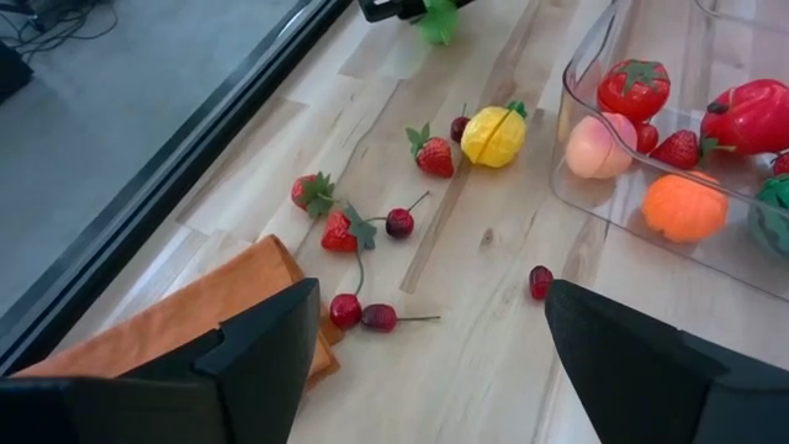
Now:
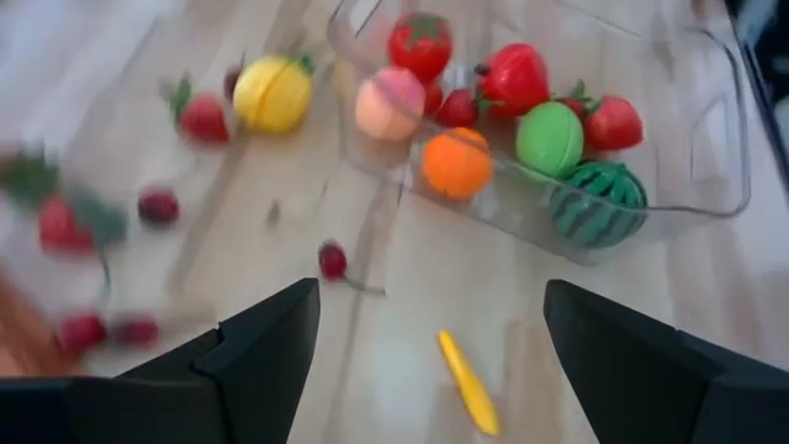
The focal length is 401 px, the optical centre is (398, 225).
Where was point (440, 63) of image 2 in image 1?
[656, 105]
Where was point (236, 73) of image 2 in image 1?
[463, 120]
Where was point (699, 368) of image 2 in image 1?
on the gripper
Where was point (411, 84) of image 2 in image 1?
[624, 126]
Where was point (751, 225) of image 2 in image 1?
out of view
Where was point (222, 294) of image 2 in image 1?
[445, 300]
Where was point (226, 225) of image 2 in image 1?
[449, 244]
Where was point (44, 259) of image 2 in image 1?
[324, 258]
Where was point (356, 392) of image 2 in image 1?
[560, 408]
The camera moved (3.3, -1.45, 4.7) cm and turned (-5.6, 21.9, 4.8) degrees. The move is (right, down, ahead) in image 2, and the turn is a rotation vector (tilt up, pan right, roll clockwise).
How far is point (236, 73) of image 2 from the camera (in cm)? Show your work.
Match in image 1: (463, 120)
Lens distortion: small
With the camera's turn undone = (463, 120) rotated by (5.6, -21.9, -4.8) degrees = (296, 76)
Shift in x = 296 - 236 = 60 px
Pixels from centre = 296 - 398 = -102 px
Depth = (focal length * move right - pixels from centre * move ahead) / shift = (401 * 3.3 - (-102) * 4.7) / 60 = (1323.3 - (-479.4)) / 60 = 1802.7 / 60 = 30.0 cm
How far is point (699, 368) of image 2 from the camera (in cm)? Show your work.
Match in image 1: it moves with the camera, so can't triangulate
Depth by eye ~ 6.1 cm
